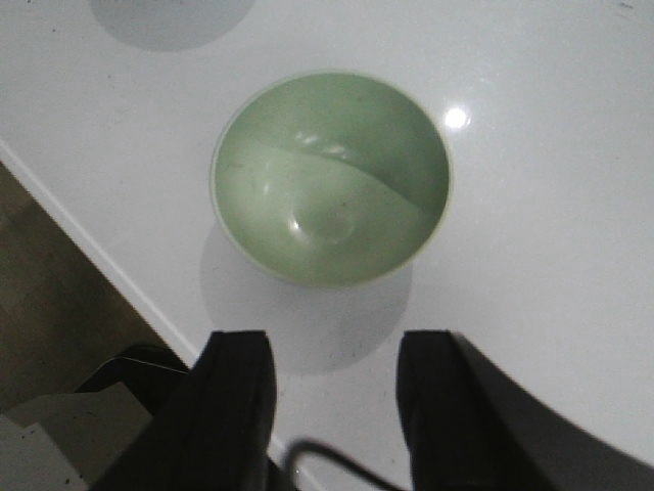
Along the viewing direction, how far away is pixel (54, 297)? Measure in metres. 1.155 m
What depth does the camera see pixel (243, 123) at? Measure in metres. 0.290 m
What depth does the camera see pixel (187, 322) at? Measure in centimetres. 31.2 cm
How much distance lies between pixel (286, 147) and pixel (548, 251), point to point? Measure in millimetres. 174 mm
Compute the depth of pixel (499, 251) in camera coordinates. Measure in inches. 12.2 in
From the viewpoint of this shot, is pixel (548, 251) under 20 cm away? Nope
